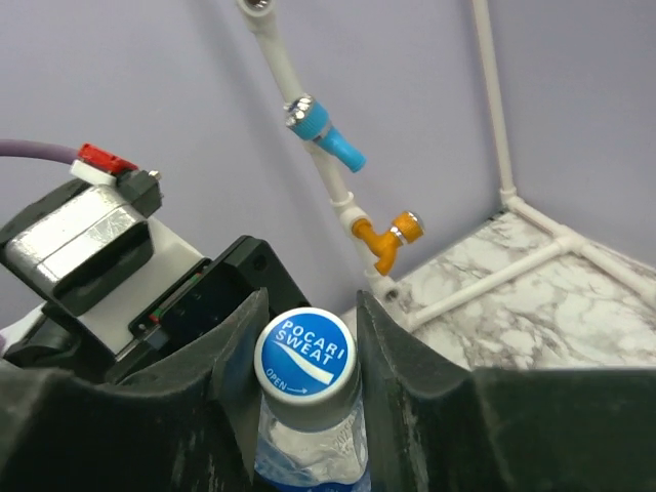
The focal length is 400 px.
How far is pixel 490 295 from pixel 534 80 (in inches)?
15.08

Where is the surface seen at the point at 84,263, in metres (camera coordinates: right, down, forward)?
(-0.087, 0.005, 0.140)

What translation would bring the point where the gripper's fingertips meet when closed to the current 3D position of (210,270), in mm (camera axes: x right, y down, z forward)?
(-50, -10, 38)

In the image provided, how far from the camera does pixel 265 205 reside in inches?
27.80

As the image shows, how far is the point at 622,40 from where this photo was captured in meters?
0.510

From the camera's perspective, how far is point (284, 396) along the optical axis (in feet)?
0.343

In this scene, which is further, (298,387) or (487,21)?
(487,21)

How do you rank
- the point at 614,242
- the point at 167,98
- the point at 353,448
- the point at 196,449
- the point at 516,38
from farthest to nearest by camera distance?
the point at 614,242, the point at 516,38, the point at 167,98, the point at 353,448, the point at 196,449

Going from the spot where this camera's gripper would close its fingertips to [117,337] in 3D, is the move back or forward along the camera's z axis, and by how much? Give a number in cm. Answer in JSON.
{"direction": "forward", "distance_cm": 2.5}

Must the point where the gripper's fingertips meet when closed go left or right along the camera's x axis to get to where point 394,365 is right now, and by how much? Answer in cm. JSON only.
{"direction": "right", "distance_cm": 1.8}

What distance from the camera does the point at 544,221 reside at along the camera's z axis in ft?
2.647

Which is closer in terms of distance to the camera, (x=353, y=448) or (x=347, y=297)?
(x=353, y=448)

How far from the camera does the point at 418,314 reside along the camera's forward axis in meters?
0.749

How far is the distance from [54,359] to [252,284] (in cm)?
17.0

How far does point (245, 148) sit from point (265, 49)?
0.754 ft

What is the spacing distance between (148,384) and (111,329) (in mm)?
120

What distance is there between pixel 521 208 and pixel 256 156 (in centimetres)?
57.6

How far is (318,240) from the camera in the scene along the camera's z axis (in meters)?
0.783

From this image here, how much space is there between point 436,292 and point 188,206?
1.625 ft

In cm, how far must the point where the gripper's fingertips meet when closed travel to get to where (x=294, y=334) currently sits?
3.6

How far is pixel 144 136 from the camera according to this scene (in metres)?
0.584

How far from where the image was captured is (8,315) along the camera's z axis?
61.7cm

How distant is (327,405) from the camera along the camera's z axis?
0.106 metres

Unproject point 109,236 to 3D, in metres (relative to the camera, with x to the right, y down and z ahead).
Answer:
(-0.080, -0.005, 0.144)

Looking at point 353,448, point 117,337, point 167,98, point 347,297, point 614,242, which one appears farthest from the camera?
point 347,297

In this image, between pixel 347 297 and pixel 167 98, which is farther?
pixel 347 297

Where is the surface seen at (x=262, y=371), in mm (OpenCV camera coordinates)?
(-19, 33, 109)
